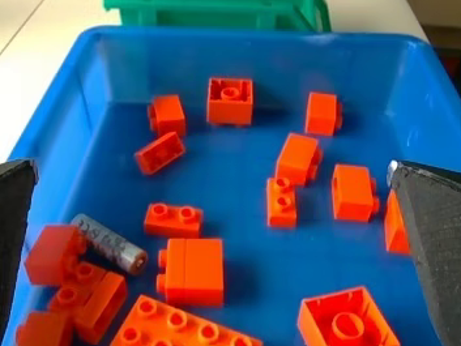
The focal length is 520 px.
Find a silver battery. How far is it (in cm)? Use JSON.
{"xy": [128, 256], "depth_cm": 24.8}
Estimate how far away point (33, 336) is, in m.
0.213
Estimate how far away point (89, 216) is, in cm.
28.6
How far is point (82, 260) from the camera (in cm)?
25.5
